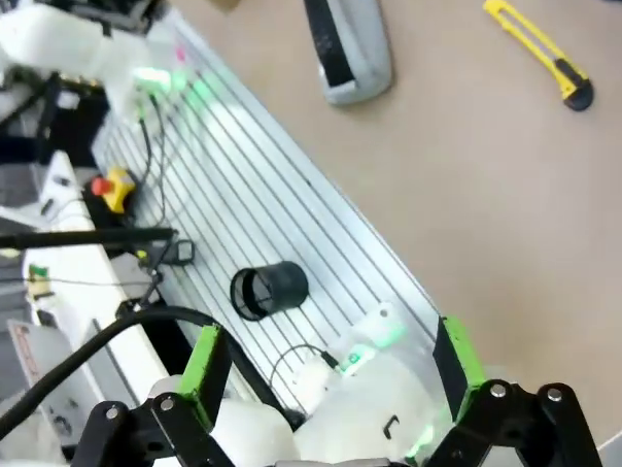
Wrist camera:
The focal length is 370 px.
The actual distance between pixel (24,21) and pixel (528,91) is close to 29 inches.
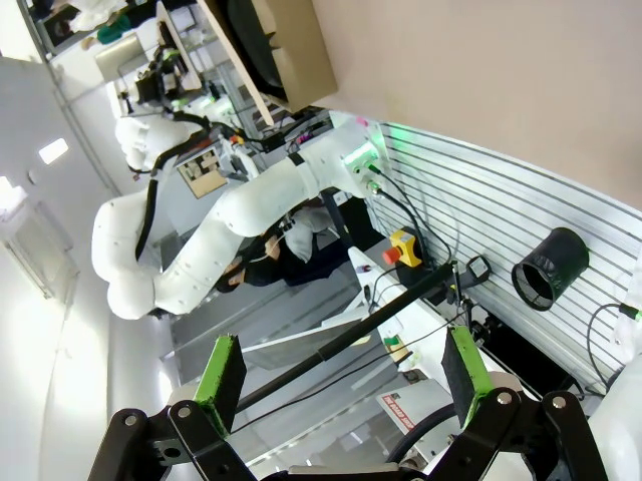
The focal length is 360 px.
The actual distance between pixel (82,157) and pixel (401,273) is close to 211 inches.
